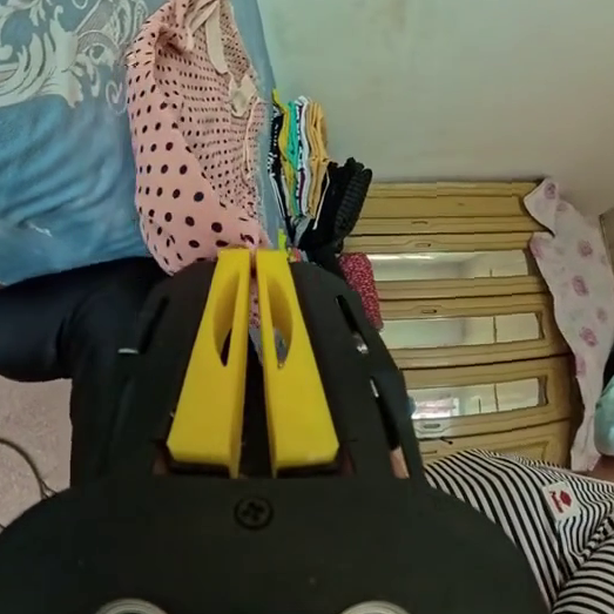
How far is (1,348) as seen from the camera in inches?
13.85

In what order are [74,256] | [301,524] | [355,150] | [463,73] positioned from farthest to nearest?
[355,150]
[463,73]
[74,256]
[301,524]

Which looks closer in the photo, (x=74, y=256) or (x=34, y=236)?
(x=34, y=236)

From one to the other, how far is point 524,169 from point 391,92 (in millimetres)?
1494

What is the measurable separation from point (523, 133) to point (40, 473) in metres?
3.27

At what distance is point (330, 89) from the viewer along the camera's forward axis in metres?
1.59

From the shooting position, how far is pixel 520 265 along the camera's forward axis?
2.32m

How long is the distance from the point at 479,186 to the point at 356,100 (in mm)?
1392

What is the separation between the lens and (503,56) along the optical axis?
1304 millimetres

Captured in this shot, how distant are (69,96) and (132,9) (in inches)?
8.90

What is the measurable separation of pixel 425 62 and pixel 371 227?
1.26 m

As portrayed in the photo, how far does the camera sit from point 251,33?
96.5cm

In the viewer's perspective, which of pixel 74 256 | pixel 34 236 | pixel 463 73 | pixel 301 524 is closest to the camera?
pixel 301 524

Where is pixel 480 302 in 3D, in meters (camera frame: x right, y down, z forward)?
(1.296, -0.007, 2.308)

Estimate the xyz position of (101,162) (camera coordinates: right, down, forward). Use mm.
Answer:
(-220, -154, 286)

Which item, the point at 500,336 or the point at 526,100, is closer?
the point at 526,100

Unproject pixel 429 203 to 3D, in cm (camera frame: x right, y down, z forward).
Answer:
(98.4, -78.2, 245.0)

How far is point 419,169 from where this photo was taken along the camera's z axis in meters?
2.39

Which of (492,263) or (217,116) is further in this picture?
(492,263)

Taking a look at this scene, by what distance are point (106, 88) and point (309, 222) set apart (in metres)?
1.59

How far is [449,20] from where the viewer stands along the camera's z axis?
1131 millimetres

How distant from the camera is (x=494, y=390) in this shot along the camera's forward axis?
7.293ft

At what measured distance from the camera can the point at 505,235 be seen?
2.35 m
